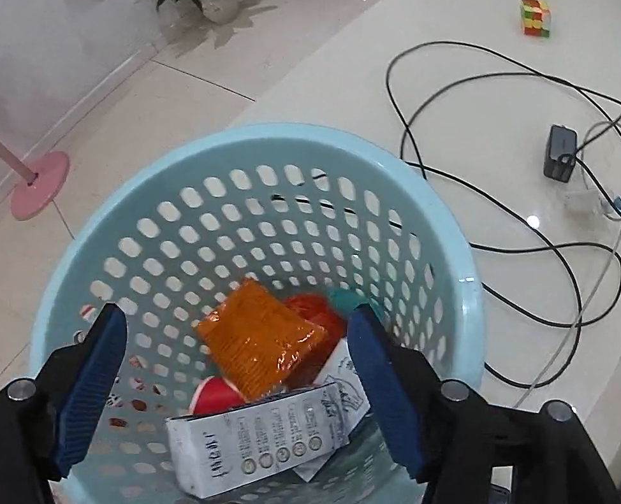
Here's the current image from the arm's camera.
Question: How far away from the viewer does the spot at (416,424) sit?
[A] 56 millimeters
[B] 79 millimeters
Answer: B

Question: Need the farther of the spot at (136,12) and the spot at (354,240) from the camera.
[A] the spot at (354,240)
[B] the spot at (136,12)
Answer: B

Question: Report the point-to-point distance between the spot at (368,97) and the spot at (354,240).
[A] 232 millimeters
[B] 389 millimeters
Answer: B

